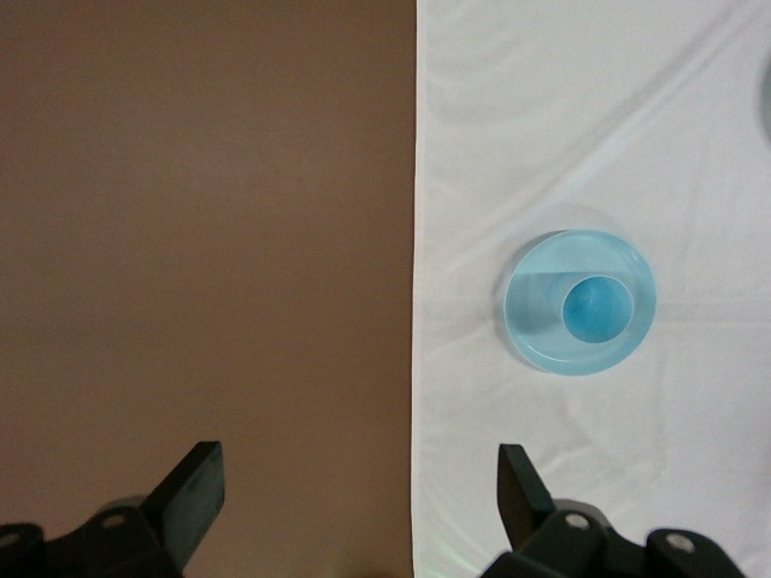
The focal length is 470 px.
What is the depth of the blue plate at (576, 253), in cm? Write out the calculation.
Real size ≈ 18.5 cm
Opposite edges: (505, 302), (655, 302)
Size in pixels = 655 - 505 = 150 px
Depth = focal length × real size / size in pixels = 470 × 18.5 / 150 = 58.0 cm
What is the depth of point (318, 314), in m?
0.597
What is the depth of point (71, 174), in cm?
57.1
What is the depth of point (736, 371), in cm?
59.3
